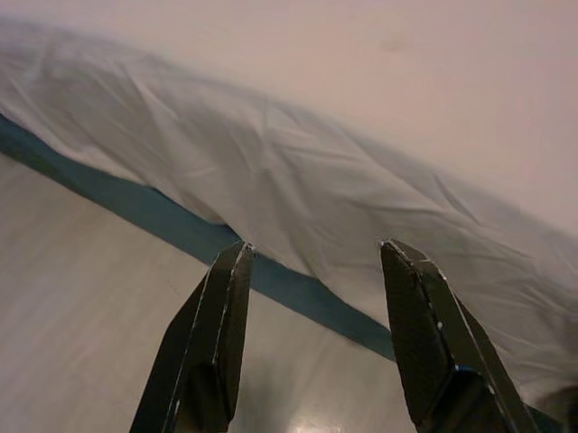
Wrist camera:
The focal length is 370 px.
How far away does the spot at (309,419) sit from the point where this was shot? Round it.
23 inches.
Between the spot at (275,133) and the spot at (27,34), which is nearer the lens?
The spot at (275,133).
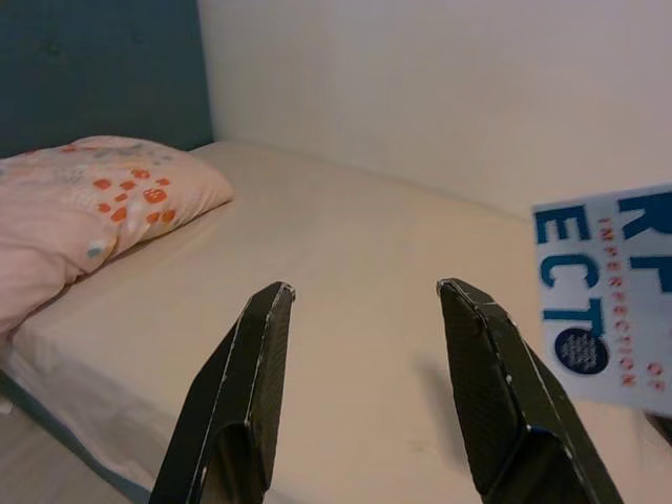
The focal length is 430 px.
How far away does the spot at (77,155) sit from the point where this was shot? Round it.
35 inches.
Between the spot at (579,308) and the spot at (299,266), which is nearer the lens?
The spot at (579,308).
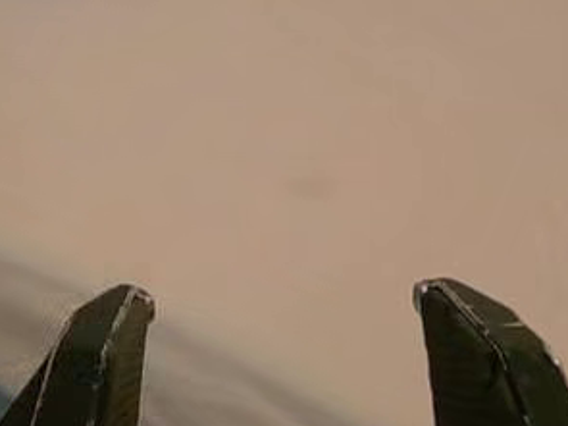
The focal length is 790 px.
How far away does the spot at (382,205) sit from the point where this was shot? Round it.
20 inches.
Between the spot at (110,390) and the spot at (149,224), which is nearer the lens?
The spot at (110,390).
